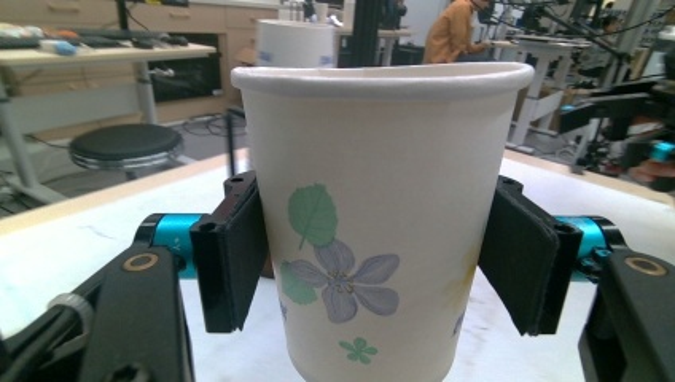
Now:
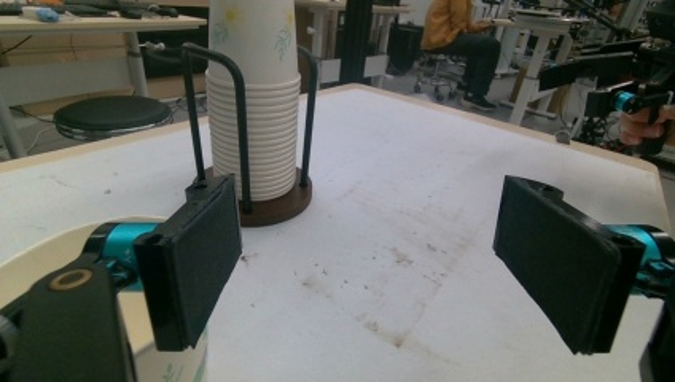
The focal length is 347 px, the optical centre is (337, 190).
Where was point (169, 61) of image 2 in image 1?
[176, 84]
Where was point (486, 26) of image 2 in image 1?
[485, 47]
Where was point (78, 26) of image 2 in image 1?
[94, 58]
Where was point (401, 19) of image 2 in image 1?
[402, 41]
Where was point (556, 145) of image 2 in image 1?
[571, 177]
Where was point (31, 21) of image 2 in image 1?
[49, 55]
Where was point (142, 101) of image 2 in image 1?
[153, 129]
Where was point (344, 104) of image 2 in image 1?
hidden
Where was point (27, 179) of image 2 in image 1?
[67, 230]
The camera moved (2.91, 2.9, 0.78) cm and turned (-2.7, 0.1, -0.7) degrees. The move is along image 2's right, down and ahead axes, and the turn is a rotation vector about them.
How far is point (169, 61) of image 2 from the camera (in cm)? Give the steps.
Match in image 1: (176, 84)
Lens distortion: small
With the camera's turn undone = (176, 84) rotated by (2.7, -0.1, 0.7) degrees = (174, 64)
Parallax in x = 174 - 169 = 5 px, too small to triangulate
Estimated depth ≈ 239.6 cm
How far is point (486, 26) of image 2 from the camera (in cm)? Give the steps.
Match in image 1: (485, 47)
Lens distortion: small
With the camera's turn undone = (485, 47) rotated by (2.7, -0.1, 0.7) degrees = (489, 29)
Parallax in x = 489 - 486 = 3 px, too small to triangulate
Estimated depth ≈ 284.9 cm
